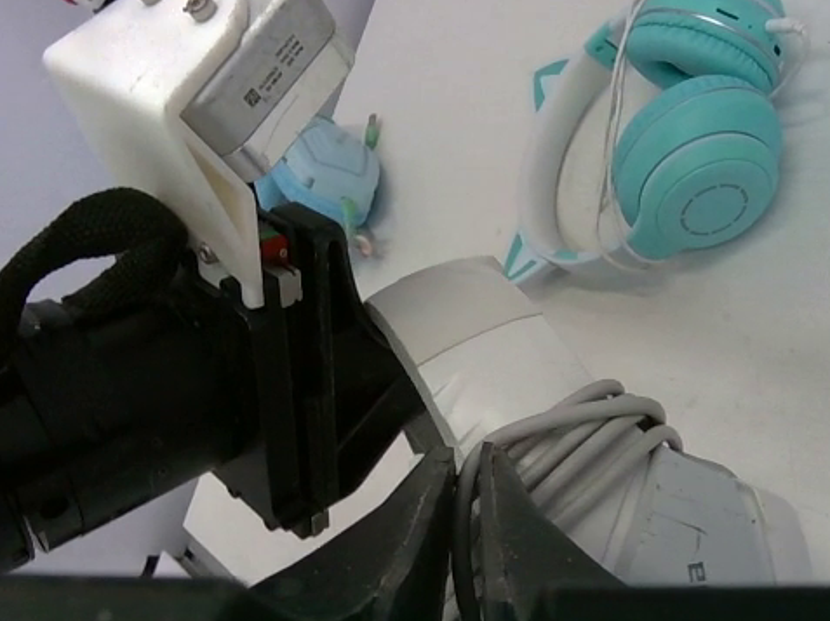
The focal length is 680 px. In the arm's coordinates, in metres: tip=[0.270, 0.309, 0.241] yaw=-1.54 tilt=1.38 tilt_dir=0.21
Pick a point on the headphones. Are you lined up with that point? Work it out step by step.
Headphones: pixel (693, 167)
Going straight down, the gripper lands at: (819, 583)
Offset right in the picture ≈ 0.002 m
Offset up in the picture ≈ 0.180 m
Picture right, in the arm's axes = (cos(yaw), sin(yaw)) = (cos(-1.54), sin(-1.54)) = (0.031, -1.000)
Picture up, in the arm's axes = (-sin(yaw), cos(yaw)) = (1.000, 0.031)
Move = offset right * picture right + offset up * picture up = 0.002 * (0.031, -1.000) + 0.180 * (1.000, 0.031) = (0.180, 0.004) m
New position = tip + move = (0.270, 0.309) + (0.180, 0.004) = (0.450, 0.313) m
Length of the move = sqrt(0.180^2 + 0.004^2) = 0.180 m
Lined up (within 0.02 m)? 0.180 >= 0.02, so no
